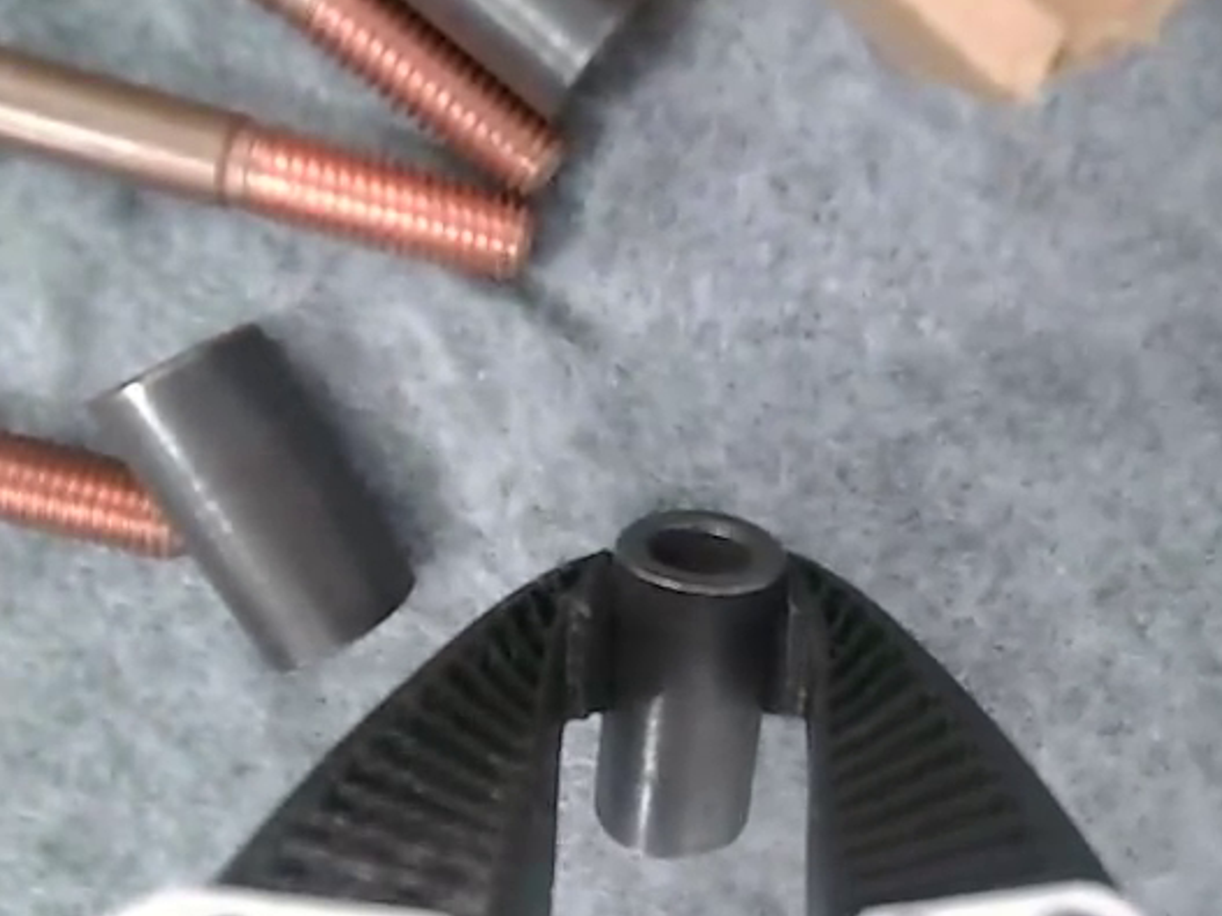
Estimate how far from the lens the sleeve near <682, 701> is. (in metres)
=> approximately 0.113 m
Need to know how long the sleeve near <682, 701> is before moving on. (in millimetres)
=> approximately 39 mm
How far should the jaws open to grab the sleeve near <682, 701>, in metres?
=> approximately 0.020 m
